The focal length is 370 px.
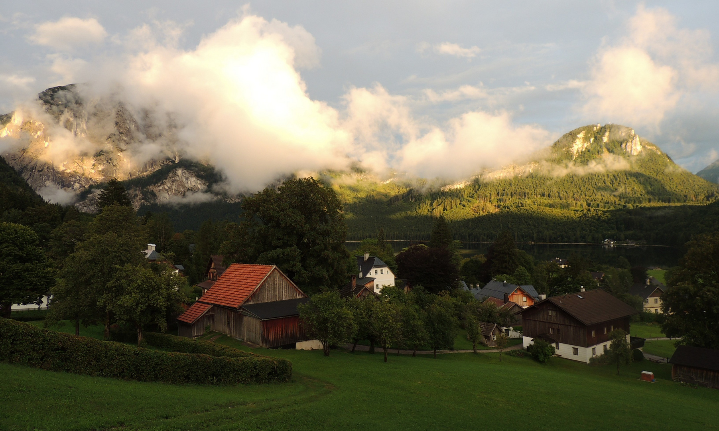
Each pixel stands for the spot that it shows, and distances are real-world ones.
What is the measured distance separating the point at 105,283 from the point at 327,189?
81.7 feet

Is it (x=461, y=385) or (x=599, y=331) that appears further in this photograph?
(x=599, y=331)

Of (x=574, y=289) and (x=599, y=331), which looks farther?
(x=574, y=289)

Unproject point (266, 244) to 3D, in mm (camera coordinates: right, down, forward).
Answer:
(-10791, 3343, 42406)

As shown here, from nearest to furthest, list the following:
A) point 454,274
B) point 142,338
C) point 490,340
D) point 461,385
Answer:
1. point 461,385
2. point 142,338
3. point 490,340
4. point 454,274

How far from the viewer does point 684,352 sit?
35.2 metres

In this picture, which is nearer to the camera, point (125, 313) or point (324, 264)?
point (125, 313)

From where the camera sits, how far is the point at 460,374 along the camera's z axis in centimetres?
2397

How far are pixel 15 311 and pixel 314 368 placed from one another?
4839cm

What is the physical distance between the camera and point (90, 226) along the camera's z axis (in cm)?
4909

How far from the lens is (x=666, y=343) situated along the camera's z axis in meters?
54.9

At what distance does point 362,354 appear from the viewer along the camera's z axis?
1185 inches

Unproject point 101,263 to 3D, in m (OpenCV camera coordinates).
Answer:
(-18.10, 3.37, 25.72)

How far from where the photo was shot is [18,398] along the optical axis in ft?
33.7

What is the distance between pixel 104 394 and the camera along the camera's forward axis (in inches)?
463

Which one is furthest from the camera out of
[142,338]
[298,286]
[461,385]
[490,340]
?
[490,340]

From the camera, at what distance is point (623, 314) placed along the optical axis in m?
47.2

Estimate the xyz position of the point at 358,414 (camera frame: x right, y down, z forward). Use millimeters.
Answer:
(-31, 7700, 14203)

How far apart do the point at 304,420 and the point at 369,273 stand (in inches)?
2511

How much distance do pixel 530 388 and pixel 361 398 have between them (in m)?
12.2

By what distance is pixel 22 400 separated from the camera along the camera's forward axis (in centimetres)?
1020

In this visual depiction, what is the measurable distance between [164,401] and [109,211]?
159 ft

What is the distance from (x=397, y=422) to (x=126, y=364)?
1094 centimetres
